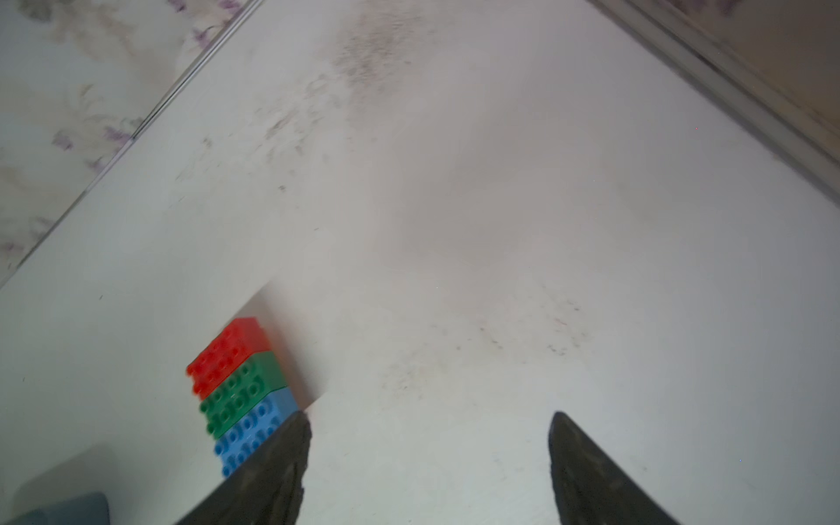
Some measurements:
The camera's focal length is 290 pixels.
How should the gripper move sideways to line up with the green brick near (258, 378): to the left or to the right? Left
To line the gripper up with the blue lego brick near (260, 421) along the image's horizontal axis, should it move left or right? Left
